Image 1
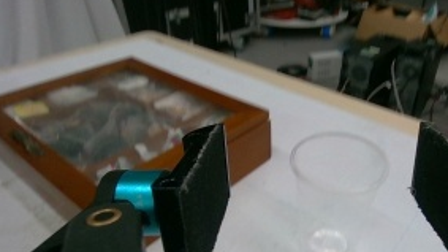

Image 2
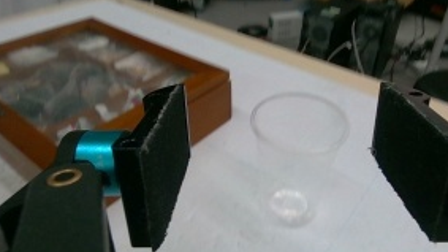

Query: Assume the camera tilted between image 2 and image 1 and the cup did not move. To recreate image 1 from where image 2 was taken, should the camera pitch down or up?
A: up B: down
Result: A
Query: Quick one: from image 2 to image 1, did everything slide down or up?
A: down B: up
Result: A
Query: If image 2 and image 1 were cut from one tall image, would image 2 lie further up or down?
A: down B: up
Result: A
